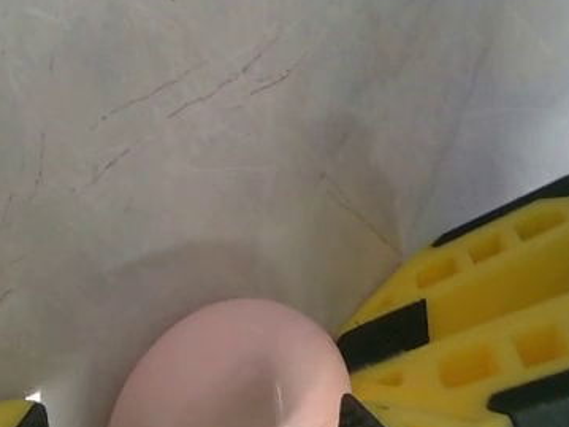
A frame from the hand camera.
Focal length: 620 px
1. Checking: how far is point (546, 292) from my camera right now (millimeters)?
138 mm.
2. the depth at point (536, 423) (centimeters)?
9.9 cm.
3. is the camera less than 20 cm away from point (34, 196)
Yep.
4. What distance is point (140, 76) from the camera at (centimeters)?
9.5 cm.
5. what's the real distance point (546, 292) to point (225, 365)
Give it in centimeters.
7.5 cm.
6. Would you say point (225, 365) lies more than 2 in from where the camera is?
Yep.
